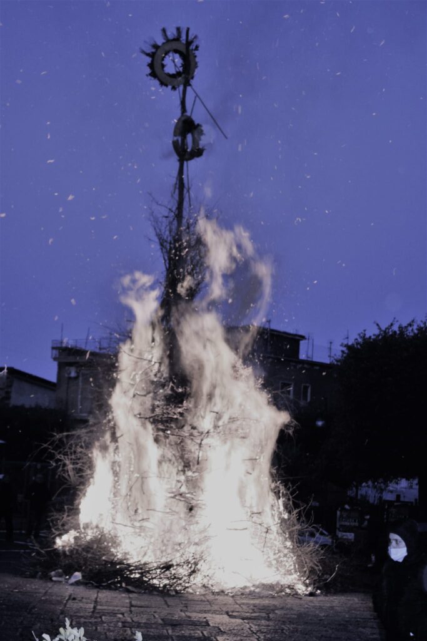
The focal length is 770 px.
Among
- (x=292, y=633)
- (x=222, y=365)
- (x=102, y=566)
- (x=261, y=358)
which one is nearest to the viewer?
(x=292, y=633)

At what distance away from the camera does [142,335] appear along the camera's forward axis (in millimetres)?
13414

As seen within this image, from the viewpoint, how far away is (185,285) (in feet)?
44.0

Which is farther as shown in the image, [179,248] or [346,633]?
[179,248]

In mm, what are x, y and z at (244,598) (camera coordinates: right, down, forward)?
(425, 3772, 10422)

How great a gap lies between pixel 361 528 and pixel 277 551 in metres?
9.90

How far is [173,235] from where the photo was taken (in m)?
13.4

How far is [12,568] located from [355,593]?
17.9 feet

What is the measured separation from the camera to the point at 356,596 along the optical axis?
11461mm

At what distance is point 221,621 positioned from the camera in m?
8.52

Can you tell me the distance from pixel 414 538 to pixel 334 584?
23.5 ft

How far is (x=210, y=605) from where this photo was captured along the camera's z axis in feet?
31.6

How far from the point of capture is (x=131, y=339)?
13.6 meters

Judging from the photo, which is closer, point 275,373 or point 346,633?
point 346,633

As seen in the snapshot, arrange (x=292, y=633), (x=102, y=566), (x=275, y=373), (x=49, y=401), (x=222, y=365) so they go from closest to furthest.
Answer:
(x=292, y=633)
(x=102, y=566)
(x=222, y=365)
(x=275, y=373)
(x=49, y=401)

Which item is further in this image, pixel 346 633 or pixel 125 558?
pixel 125 558

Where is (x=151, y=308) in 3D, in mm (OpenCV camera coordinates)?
(-1089, -214, 13477)

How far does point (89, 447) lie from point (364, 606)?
18.6 ft

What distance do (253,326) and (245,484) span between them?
10.2 ft

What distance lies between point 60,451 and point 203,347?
328cm

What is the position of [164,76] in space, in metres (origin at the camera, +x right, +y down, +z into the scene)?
(-0.90, -4.45, 14.01)

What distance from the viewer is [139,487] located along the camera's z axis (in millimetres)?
12148

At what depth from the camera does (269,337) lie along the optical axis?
690 inches
